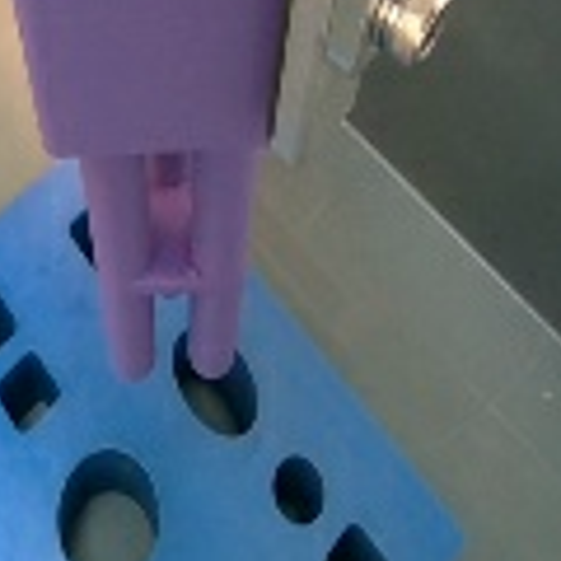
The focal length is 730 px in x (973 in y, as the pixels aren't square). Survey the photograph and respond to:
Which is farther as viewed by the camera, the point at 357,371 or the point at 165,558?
the point at 357,371

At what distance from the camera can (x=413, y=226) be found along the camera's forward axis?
0.45 m

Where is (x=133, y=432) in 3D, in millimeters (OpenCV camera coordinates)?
(-65, 50, 321)

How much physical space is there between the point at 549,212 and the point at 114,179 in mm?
306

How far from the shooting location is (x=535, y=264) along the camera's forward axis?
1.404 ft

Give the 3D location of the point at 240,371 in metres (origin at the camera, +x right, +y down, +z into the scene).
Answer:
(-0.020, 0.032, 0.353)

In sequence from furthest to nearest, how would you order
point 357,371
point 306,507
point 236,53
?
point 357,371 > point 306,507 > point 236,53

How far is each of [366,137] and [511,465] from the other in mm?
160

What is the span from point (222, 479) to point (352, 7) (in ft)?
0.77

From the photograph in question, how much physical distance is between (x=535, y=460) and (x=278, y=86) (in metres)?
0.32

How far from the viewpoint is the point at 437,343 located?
1.390ft

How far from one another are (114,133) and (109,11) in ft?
0.09

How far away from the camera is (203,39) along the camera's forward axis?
0.12 metres

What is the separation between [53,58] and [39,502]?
0.22m

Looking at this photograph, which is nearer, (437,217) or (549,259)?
(549,259)

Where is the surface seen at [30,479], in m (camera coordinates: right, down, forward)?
(-0.106, 0.064, 0.305)

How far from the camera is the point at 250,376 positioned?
1.133 ft

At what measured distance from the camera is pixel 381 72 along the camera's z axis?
1.425 feet

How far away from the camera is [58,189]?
13.93 inches

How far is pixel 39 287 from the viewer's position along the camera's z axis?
0.34 m

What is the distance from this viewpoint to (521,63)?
14.73 inches

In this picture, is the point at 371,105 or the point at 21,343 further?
the point at 371,105

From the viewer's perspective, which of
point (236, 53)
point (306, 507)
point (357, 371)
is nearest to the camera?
point (236, 53)
